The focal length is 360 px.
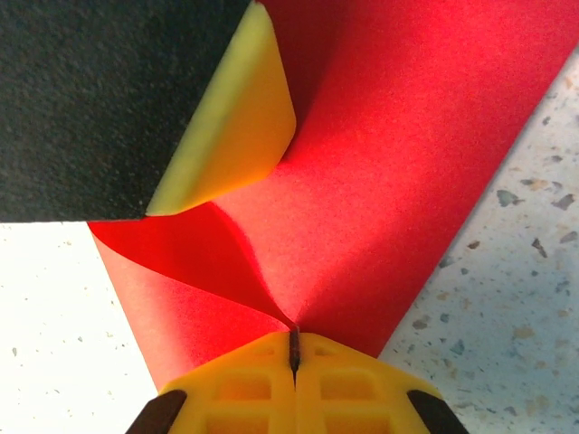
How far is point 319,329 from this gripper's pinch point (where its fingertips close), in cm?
0.9

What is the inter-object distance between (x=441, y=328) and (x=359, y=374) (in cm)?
2.6

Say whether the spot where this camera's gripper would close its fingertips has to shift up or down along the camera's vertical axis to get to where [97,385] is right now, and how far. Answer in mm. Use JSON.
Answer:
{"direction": "down", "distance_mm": 31}

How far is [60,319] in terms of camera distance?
14.2 cm

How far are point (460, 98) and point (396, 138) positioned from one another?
0.048 feet

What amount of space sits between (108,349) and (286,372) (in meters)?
0.095

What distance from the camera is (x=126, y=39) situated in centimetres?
4.2

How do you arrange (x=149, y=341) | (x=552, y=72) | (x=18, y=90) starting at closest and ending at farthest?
(x=18, y=90) → (x=552, y=72) → (x=149, y=341)

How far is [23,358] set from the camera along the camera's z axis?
15.8 centimetres

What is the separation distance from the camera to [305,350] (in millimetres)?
79

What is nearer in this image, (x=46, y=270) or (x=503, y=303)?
(x=503, y=303)

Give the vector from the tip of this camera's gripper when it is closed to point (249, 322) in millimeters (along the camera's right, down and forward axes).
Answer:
(-13, -5, 9)

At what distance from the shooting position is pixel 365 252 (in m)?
0.084

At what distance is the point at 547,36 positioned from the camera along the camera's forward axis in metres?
0.064

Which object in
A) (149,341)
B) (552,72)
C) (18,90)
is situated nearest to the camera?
(18,90)

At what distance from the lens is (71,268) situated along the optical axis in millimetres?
132

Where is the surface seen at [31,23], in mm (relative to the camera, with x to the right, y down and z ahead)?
(-27, -21, 37)

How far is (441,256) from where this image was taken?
80mm

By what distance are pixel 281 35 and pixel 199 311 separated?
7.9 cm

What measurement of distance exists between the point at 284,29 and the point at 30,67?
0.194 feet

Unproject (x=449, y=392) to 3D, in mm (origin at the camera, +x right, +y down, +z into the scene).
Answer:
(38, 42, 85)

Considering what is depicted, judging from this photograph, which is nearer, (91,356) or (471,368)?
(471,368)

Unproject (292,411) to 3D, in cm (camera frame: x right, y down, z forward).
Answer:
(0.0, 3.1, 5.7)

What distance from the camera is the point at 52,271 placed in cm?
13.7

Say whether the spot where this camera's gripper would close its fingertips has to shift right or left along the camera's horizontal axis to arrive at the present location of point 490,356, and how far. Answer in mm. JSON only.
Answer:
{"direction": "right", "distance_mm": 44}

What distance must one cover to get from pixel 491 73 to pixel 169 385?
0.086 metres
